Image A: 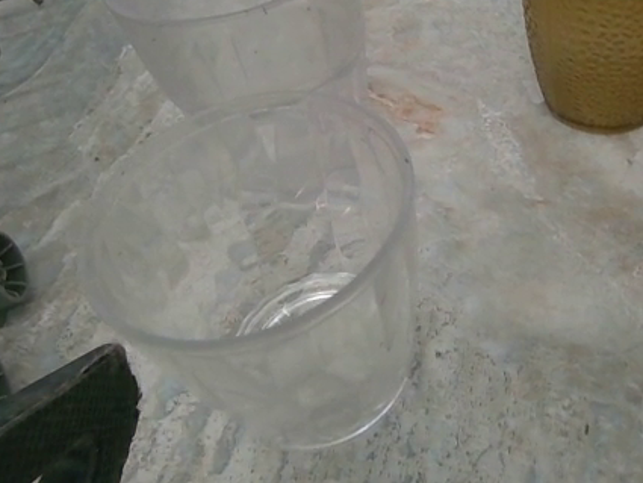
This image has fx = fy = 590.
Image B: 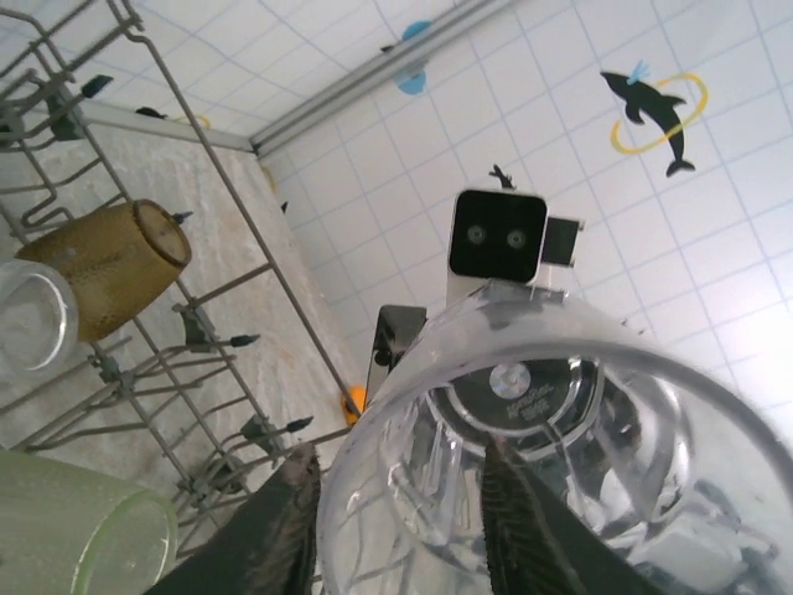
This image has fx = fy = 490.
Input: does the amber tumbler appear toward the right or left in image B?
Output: left
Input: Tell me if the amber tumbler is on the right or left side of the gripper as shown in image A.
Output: right
